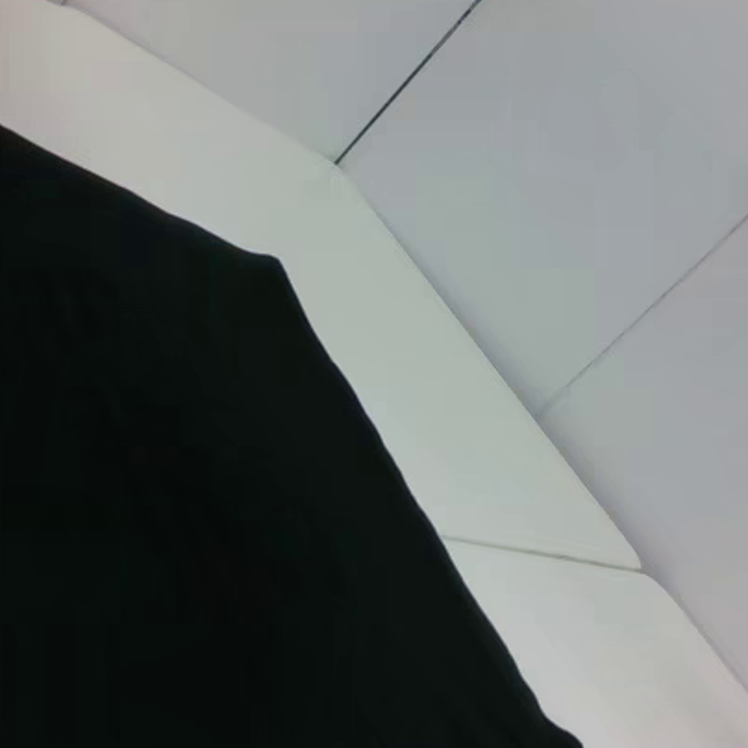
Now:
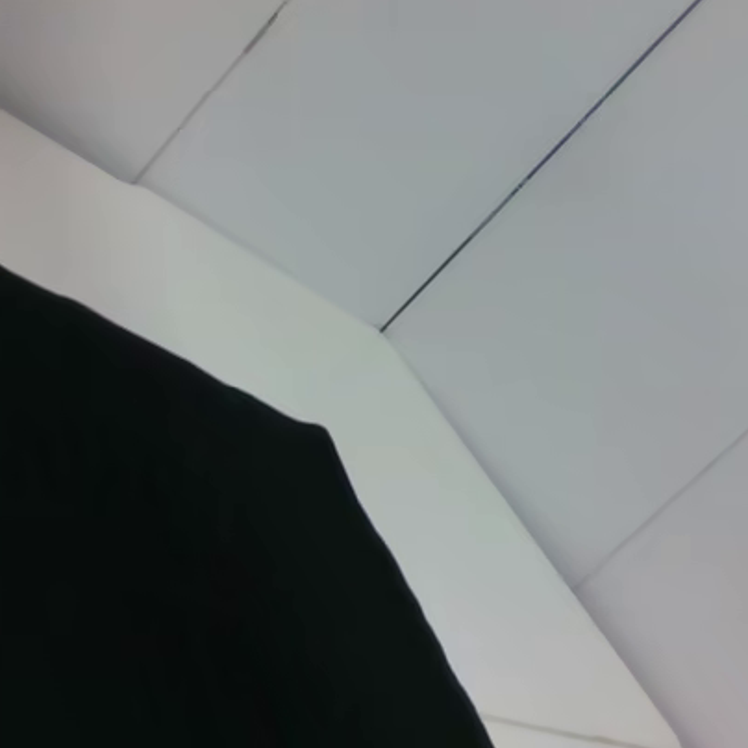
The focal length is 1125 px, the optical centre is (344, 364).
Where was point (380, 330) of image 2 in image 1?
[334, 162]
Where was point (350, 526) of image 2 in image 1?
[305, 357]
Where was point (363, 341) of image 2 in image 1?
[316, 174]
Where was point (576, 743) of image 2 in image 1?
[537, 560]
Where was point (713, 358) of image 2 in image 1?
[677, 176]
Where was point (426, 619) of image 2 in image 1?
[385, 446]
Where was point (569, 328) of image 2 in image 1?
[529, 152]
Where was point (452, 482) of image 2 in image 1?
[412, 313]
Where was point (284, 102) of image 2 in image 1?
out of view
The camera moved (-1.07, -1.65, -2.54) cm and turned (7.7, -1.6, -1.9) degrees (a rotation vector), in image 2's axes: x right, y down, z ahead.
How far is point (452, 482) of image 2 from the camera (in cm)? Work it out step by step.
Same point in image 1: (412, 313)
Lens distortion: small
With the camera's turn undone = (412, 313) rotated by (-7.7, 1.6, 1.9) degrees = (443, 467)
Parallax in y = 467 - 482 = -15 px
Pixels from centre = 467 - 364 = 103 px
Depth = (focal length * move down - pixels from centre * move ahead) / parallax = (1125 * (-1.65) - 103 * (-2.54)) / (-15) = (-1856.25 - (-261.62)) / (-15) = -1594.63 / (-15) = 106.3 cm
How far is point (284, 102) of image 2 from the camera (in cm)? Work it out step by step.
Same point in image 1: out of view, so can't triangulate
Depth by eye: about 104.0 cm
